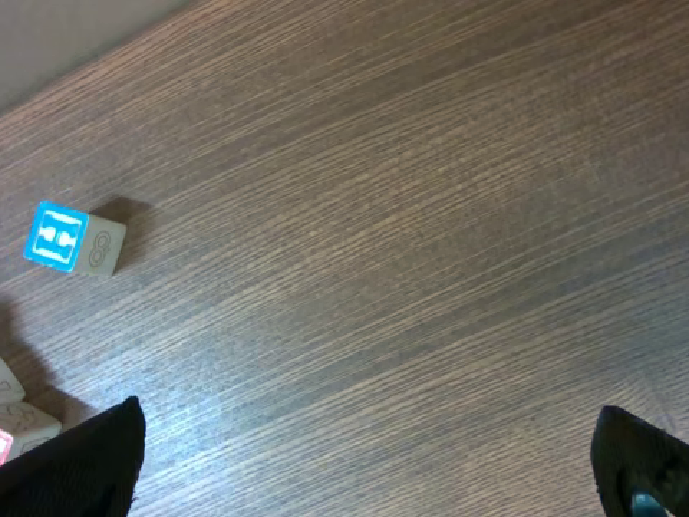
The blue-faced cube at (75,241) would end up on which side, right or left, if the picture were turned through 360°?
Left.

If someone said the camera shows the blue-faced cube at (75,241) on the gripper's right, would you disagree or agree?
Disagree.

